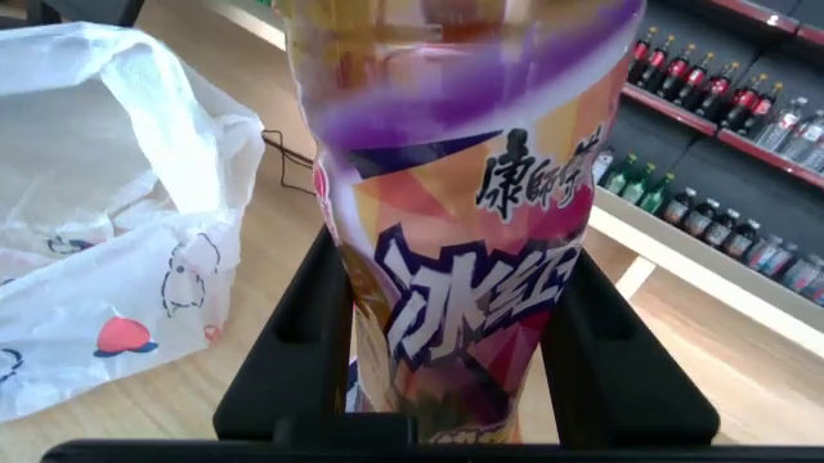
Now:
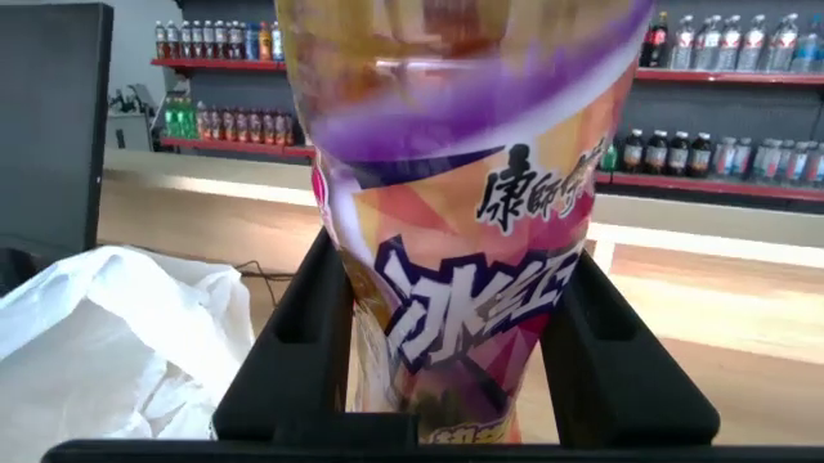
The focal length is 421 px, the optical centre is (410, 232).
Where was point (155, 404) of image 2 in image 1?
[126, 216]
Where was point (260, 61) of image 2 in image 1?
out of view
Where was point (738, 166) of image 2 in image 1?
[770, 268]
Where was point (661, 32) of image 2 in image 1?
[766, 103]
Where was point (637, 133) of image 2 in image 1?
[690, 192]
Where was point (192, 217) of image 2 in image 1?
[235, 65]
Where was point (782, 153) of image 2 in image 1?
[818, 274]
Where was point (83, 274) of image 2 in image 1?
[105, 47]
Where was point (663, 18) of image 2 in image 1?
[775, 91]
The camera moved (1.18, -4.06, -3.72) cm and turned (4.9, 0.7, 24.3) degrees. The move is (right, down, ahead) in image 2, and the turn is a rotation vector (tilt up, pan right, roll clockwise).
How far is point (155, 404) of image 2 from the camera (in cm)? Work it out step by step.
In image 1: (126, 216)
Lens distortion: small
Without the rotation = (126, 216) rotated by (-4.9, -0.7, -24.3) degrees = (142, 373)
Disparity in y = 373 - 404 = -31 px
Pixels from centre = 373 - 232 = 141 px
Depth = (focal length × move down - pixels from centre × move ahead) / disparity = (421 × (-4.06) - 141 × (-3.72)) / (-31) = (-1709.26 - (-524.52)) / (-31) = -1184.74 / (-31) = 38.2 cm
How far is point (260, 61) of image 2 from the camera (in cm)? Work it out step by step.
In image 1: out of view, so can't triangulate
Depth by eye ≈ 188.8 cm
